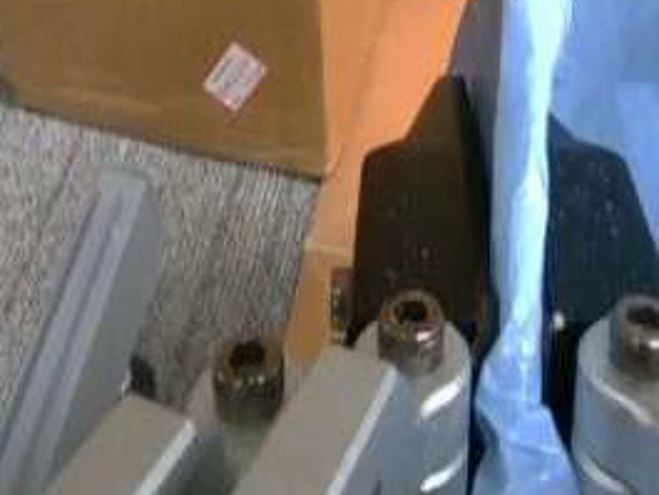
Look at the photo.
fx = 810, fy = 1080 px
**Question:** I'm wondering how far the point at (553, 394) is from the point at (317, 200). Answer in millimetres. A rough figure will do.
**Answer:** 517mm

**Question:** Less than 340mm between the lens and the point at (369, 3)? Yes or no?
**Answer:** no

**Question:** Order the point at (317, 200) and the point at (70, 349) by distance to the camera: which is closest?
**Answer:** the point at (70, 349)

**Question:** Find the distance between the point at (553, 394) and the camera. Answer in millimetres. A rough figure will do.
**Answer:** 100mm

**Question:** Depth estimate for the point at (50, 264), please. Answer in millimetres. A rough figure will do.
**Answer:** 596mm

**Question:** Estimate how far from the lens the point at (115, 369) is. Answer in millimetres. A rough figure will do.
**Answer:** 502mm

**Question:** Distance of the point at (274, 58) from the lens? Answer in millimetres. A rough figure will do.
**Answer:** 538mm

